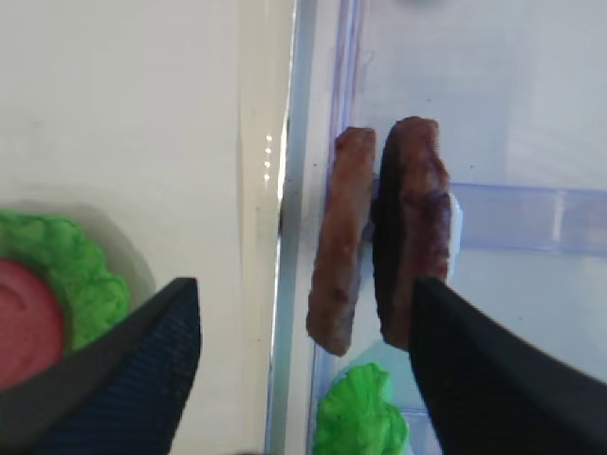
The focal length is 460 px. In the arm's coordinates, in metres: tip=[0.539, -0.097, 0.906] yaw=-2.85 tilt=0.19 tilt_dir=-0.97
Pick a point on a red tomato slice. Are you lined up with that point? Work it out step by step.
Red tomato slice: pixel (30, 310)
Going straight down, the gripper lands at: (309, 272)
Offset right in the picture ≈ -0.134 m
Offset up in the picture ≈ -0.041 m
Picture right, in the arm's axes = (cos(yaw), sin(yaw)) = (cos(-2.85), sin(-2.85)) = (-0.958, -0.287)
Picture up, in the arm's axes = (-sin(yaw), cos(yaw)) = (0.287, -0.958)
Move = offset right × picture right + offset up × picture up = -0.134 × (-0.958, -0.287) + (-0.041) × (0.287, -0.958) = (0.117, 0.078) m
Target = tip + move = (0.539, -0.097) + (0.117, 0.078) = (0.656, -0.019) m
Length of the move = √(0.117² + 0.078²) = 0.141 m
Lined up (within 0.02 m)? 0.141 ≥ 0.02, so no
